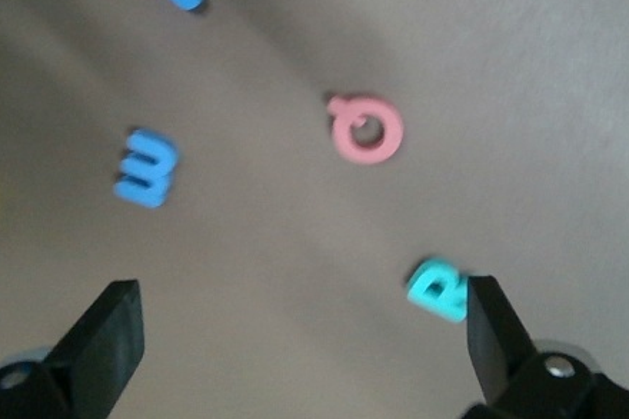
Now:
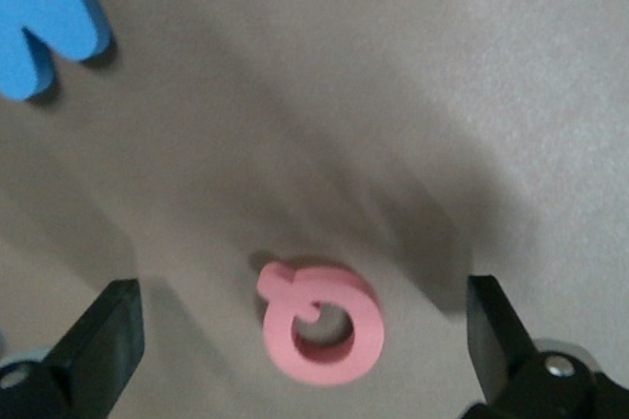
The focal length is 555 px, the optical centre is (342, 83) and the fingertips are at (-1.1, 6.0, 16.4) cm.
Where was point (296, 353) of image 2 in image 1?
[353, 144]
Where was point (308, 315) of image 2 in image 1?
[358, 121]
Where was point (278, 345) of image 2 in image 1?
[340, 140]
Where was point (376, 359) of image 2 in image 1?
[399, 144]
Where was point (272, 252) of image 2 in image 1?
[335, 90]
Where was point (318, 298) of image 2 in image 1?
[364, 112]
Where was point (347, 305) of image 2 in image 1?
[381, 116]
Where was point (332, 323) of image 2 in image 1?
[372, 129]
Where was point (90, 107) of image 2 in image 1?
[226, 12]
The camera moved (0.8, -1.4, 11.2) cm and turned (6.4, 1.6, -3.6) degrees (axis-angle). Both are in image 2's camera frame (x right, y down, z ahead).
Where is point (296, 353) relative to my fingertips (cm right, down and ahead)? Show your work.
Match in image 1: (353, 144)
Lens distortion: small
Without the rotation = (353, 144) rotated by (-6.4, -1.6, 3.6) degrees = (332, 208)
Disparity in y = 208 - 353 = -145 px
Pixels from centre = 208 - 83 = 125 px
Depth = (focal length × move down - pixels from centre × move ahead) / disparity = (555 × (-1.4) - 125 × 11.2) / (-145) = (-777 - 1400) / (-145) = -2177 / (-145) = 15.0 cm
Right of the camera = (x - centre x) × depth / focal length = (296 - 342) × 15.0 / 555 = -1.2 cm
Down from the camera = (y - centre y) × depth / focal length = (353 - 83) × 15.0 / 555 = 7.3 cm
Offset = (right, down, depth) - fingertips = (-1.2, 7.3, 15.0) - (-1.1, 6.0, 16.4) = (-0.1, 1.3, -1.4) cm
Would the fingertips close on that exact spot? maybe
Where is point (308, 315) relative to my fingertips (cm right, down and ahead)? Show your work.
Match in image 1: (358, 121)
Lens distortion: small
Without the rotation = (358, 121) rotated by (-6.4, -1.6, 3.6) degrees = (338, 184)
Disparity in y = 184 - 315 = -131 px
Pixels from centre = 184 - 83 = 101 px
Depth = (focal length × move down - pixels from centre × move ahead) / disparity = (555 × (-1.4) - 101 × 11.2) / (-131) = (-777 - 1131.2) / (-131) = -1908.2 / (-131) = 14.6 cm
Right of the camera = (x - centre x) × depth / focal length = (308 - 342) × 14.6 / 555 = -0.9 cm
Down from the camera = (y - centre y) × depth / focal length = (315 - 83) × 14.6 / 555 = 6.1 cm
Offset = (right, down, depth) - fingertips = (-0.9, 6.1, 14.6) - (-1.1, 6.0, 16.4) = (0.2, 0.1, -1.8) cm
Would the fingertips close on that exact spot? yes
